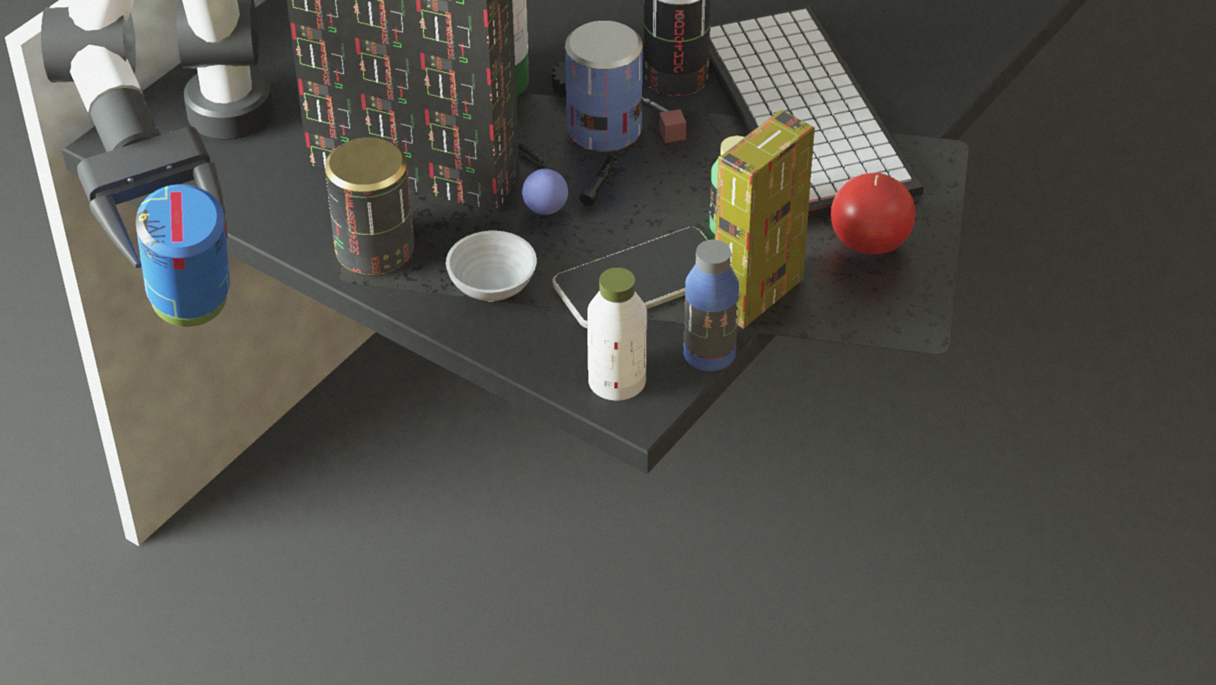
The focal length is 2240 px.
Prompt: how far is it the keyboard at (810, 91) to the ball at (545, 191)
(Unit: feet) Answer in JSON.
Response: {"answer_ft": 1.0}

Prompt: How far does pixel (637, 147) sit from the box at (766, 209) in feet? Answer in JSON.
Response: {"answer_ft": 1.0}

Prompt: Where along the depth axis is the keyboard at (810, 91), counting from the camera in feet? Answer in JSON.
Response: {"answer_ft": 7.3}

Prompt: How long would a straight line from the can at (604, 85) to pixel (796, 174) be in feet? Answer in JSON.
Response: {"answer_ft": 0.9}

